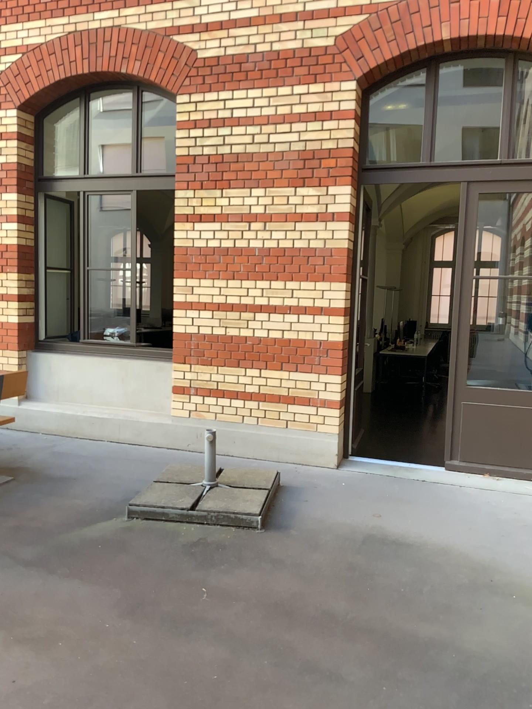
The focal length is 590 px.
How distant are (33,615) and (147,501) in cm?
128

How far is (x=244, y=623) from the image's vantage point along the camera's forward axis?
257 centimetres

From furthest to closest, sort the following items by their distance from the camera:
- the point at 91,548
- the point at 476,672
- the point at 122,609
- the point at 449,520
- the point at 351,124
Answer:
the point at 351,124 > the point at 449,520 > the point at 91,548 > the point at 122,609 > the point at 476,672

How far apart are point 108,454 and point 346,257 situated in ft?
8.43

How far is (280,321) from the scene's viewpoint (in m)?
4.97

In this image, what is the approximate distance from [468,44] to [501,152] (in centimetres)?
83

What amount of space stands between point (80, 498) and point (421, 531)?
7.35 ft

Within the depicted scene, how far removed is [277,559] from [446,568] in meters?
0.90

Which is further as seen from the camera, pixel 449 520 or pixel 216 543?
pixel 449 520

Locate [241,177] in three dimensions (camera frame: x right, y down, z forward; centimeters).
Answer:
(-22, -149, 499)

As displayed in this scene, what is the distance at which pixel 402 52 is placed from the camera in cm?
454

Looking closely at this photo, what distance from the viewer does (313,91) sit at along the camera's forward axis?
472 centimetres

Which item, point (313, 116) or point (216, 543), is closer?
point (216, 543)

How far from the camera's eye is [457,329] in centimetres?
483

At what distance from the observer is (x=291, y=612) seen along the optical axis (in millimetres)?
2674

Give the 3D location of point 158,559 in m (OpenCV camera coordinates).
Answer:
(-0.58, 1.10, 3.14)

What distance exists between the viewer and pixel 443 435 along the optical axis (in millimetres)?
4938

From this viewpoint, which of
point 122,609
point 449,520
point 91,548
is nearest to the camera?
point 122,609

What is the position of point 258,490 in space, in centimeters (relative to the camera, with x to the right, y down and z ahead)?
(-6, 95, 404)

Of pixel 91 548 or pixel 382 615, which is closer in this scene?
pixel 382 615

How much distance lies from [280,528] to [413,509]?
38.9 inches

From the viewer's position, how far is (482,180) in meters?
4.65

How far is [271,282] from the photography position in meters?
4.97
